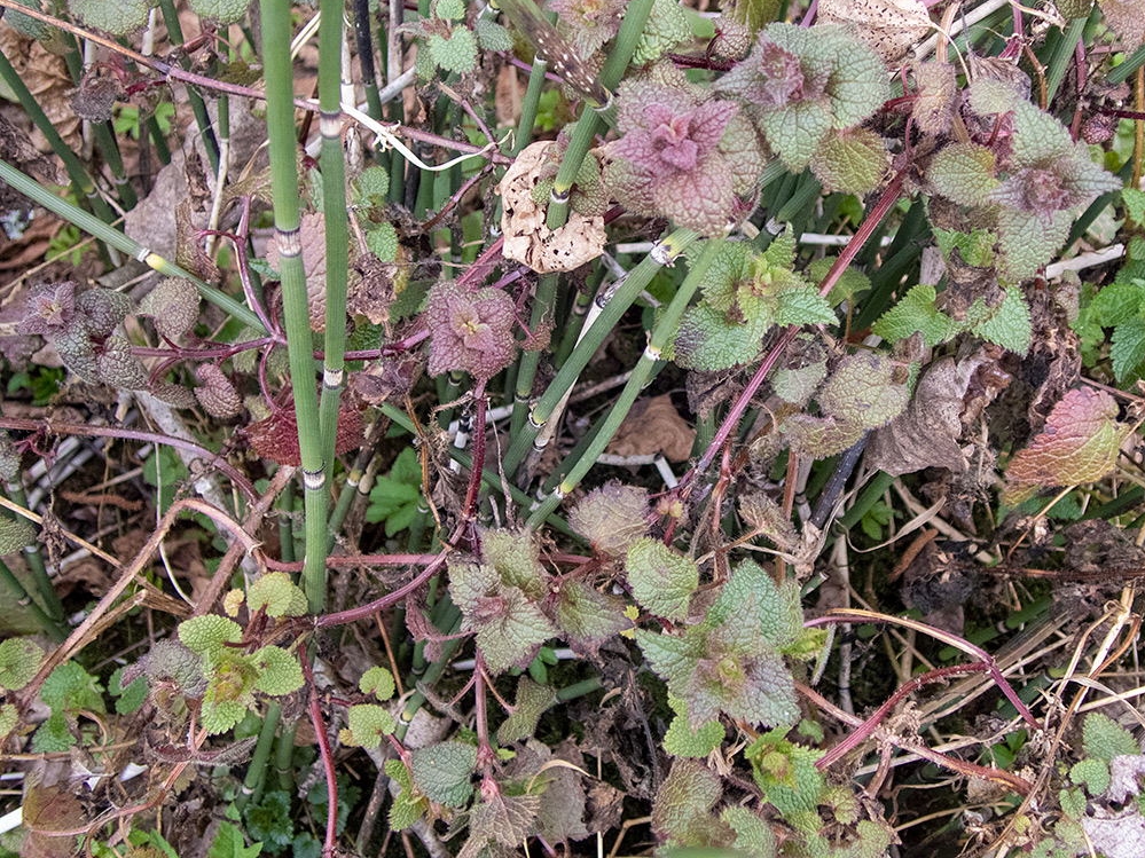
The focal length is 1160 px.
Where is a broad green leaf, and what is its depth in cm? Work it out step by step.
Pixel: (660, 579)
Endpoints: (635, 543), (687, 615)
Size in the image = √((687 - 635)² + (615 - 543)²) = 89 px
Physical size ≈ 2.0 cm
Distance = focal length · physical size / size in the image = 1160 · 2.0 / 89 = 26.1 cm
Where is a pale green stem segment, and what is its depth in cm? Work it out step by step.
Pixel: (633, 382)
Endpoints: (532, 527), (720, 239)
Size in the image = √((720 - 532)² + (527 - 239)²) = 344 px
Physical size ≈ 7.8 cm
Distance = focal length · physical size / size in the image = 1160 · 7.8 / 344 = 26.3 cm
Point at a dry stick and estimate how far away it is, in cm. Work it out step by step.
Pixel: (104, 603)
Endpoints: (23, 705), (191, 500)
Size in the image = √((191 - 23)² + (705 - 500)²) = 265 px
Physical size ≈ 6.7 cm
Distance = focal length · physical size / size in the image = 1160 · 6.7 / 265 = 29.3 cm
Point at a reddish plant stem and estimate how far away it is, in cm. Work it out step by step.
Pixel: (791, 335)
Endpoints: (680, 495), (904, 168)
Size in the image = √((904 - 680)² + (495 - 168)²) = 396 px
Physical size ≈ 9.3 cm
Distance = focal length · physical size / size in the image = 1160 · 9.3 / 396 = 27.2 cm
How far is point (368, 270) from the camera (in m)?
0.269
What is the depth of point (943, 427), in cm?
28.9
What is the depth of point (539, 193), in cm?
25.7
